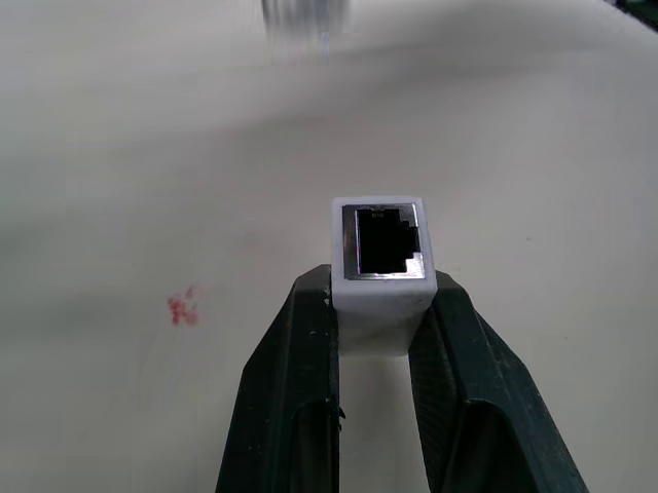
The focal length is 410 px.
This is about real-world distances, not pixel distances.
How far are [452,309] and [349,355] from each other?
2.7 centimetres

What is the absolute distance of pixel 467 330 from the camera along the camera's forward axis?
7.0 cm

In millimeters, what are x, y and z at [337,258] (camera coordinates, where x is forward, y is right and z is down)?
(76, 1, 2)

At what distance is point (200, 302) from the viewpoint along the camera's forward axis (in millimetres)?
120

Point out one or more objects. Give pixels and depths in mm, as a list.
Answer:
- white coupler (382, 245): 79 mm

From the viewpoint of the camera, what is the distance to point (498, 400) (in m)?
0.060

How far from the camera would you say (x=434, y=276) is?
7.5 cm

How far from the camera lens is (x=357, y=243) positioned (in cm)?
7.6

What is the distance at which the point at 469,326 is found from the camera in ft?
0.234

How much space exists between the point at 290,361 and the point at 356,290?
0.017 meters

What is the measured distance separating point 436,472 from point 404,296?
0.032 m

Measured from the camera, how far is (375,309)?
7.7cm

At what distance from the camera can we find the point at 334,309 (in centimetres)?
7.7

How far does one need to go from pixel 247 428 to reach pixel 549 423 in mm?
44

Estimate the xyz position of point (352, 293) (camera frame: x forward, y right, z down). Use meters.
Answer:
(0.073, 0.004, 0.008)
